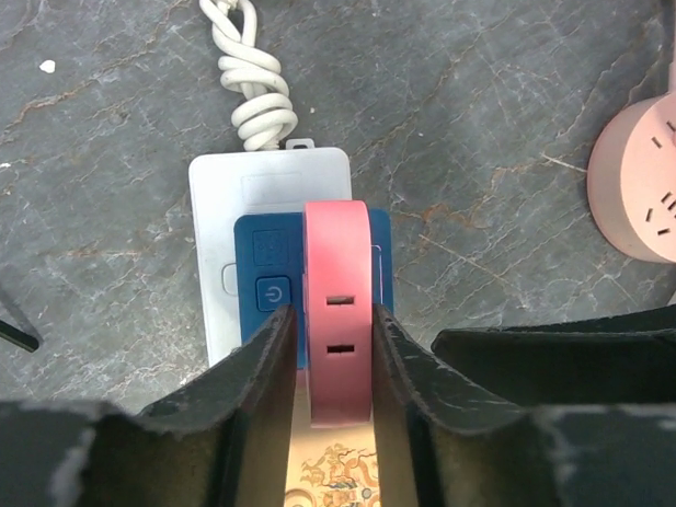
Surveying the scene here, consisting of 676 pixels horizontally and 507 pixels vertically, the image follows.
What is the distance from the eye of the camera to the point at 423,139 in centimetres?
27.1

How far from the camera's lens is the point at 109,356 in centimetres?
25.4

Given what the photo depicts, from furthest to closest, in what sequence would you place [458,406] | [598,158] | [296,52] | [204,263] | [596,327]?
[598,158] → [296,52] → [204,263] → [596,327] → [458,406]

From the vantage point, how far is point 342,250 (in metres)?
0.123

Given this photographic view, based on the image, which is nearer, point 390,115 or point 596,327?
point 596,327

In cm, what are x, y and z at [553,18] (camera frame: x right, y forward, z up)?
(12.7, 27.8, 13.9)

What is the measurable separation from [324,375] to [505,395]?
3.15 inches

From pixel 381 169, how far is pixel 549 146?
0.342 feet

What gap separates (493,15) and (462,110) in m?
0.057

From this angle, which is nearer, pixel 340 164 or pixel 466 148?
pixel 340 164

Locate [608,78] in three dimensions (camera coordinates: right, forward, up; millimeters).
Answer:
(164, 286, 106)

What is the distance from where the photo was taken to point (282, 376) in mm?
105

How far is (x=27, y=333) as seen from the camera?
24.7 centimetres

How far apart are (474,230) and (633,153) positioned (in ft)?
0.310

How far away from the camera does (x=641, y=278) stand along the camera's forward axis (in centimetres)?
29.9

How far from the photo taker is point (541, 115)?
28.1 cm

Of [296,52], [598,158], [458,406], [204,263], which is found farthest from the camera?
[598,158]

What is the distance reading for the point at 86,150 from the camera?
0.245 m

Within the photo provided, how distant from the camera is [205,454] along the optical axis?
4.5cm

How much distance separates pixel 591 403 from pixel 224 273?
0.531ft

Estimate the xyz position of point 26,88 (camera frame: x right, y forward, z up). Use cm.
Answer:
(-15.8, 23.9, 8.4)

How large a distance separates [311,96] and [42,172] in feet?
0.479

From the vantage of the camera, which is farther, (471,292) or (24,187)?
(471,292)
